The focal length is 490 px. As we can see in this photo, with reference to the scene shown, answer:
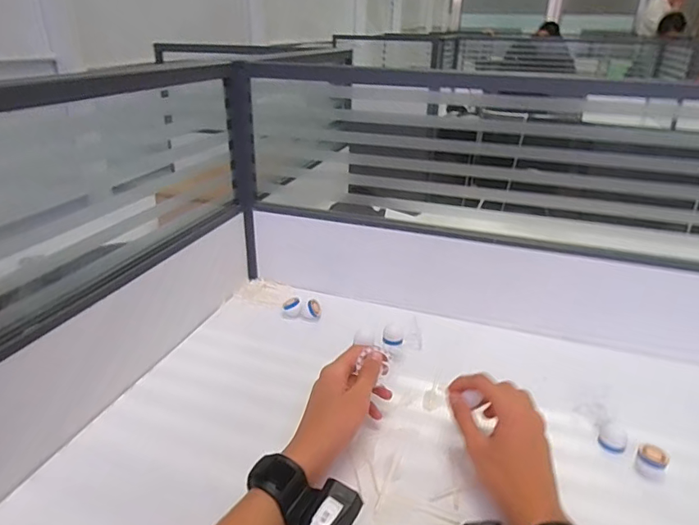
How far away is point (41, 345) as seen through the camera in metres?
0.468

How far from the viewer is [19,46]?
44.15 inches

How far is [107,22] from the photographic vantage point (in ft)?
4.431

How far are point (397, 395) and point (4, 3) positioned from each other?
117.5 cm

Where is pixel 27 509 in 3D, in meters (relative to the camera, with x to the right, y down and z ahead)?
(-0.309, 0.236, 0.469)

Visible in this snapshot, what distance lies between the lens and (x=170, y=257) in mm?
625

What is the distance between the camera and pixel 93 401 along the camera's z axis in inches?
21.57

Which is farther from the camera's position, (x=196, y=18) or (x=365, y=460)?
(x=196, y=18)

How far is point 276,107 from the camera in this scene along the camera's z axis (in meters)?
0.805

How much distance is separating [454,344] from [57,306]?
510 millimetres

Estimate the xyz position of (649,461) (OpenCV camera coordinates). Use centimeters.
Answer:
(29.9, 19.9, 48.8)

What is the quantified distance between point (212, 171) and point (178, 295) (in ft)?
0.629

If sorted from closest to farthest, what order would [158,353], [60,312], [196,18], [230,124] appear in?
[60,312] → [158,353] → [230,124] → [196,18]

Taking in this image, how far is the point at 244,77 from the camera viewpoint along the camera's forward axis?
27.94 inches

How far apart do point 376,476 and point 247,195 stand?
0.473 meters

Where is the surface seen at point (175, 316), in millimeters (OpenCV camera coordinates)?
(-231, 72, 651)

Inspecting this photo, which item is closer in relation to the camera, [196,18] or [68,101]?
[68,101]

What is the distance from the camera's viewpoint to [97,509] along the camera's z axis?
0.526 meters

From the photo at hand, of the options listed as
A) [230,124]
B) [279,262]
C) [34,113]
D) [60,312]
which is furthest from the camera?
[279,262]

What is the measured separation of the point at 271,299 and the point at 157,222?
0.231m

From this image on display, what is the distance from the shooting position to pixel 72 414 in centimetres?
52.5

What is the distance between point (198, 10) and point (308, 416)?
162.2 centimetres
